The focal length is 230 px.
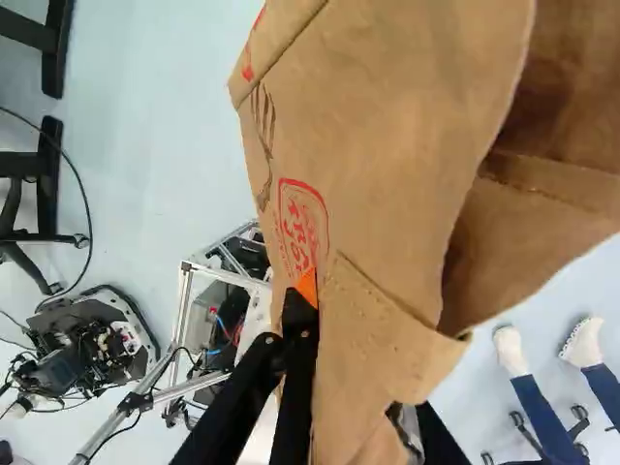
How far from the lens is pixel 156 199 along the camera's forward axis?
1080mm

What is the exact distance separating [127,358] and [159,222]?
0.743 meters

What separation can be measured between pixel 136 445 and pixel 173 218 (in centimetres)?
160.0

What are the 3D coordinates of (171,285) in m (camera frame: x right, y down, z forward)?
(-0.765, 0.225, 1.204)

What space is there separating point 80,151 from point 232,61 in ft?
2.696

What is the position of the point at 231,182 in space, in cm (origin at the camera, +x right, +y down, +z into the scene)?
(-39.2, -26.9, 103.9)

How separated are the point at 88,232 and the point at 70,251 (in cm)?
17.7

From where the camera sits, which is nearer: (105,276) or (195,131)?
(195,131)

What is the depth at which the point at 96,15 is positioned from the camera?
87.7 cm

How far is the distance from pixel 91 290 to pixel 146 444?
111.0cm

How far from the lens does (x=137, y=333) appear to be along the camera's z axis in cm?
119.5

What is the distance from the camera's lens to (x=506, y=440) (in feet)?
4.574

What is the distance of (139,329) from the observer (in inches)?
47.93

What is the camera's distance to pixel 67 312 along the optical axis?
3.716 feet

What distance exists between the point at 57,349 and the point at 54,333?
0.281 ft

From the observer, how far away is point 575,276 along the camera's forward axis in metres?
1.065

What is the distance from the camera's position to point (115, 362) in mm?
1157

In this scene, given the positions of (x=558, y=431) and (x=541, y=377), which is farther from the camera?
(x=541, y=377)

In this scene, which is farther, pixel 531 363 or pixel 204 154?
pixel 531 363

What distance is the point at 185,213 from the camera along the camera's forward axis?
1.091 metres

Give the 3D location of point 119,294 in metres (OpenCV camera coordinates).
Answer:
(-1.065, 0.277, 1.224)
